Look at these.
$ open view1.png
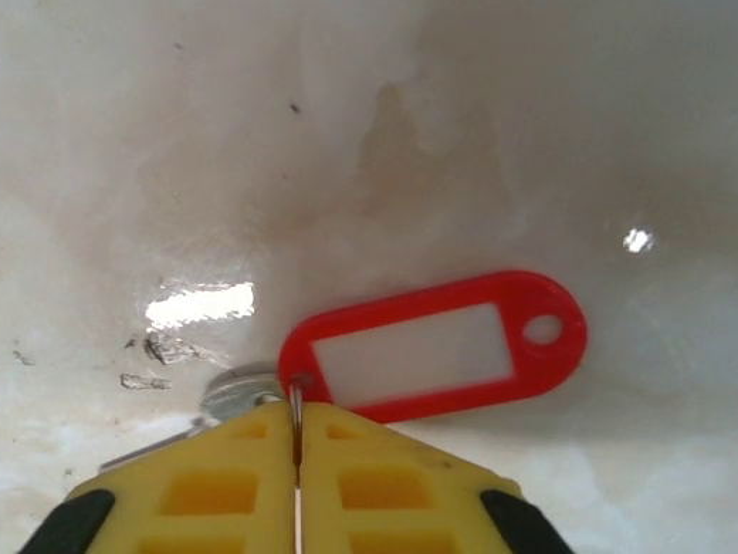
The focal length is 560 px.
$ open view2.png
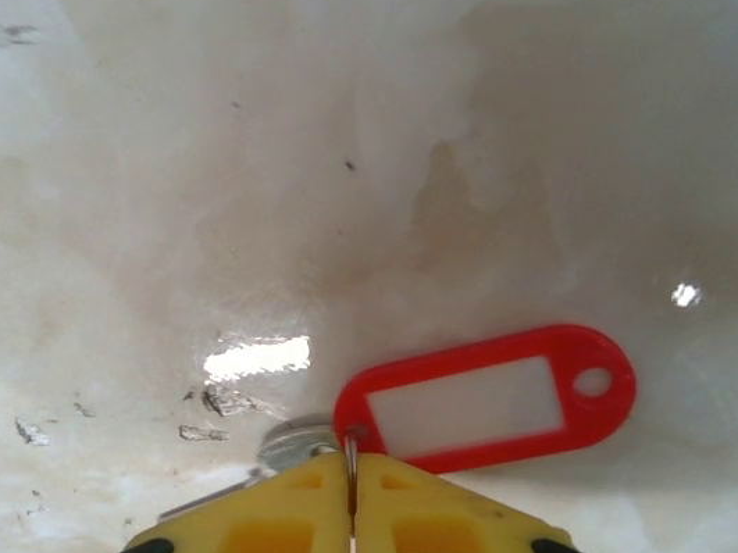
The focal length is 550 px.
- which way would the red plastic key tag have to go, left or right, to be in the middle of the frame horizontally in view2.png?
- Left
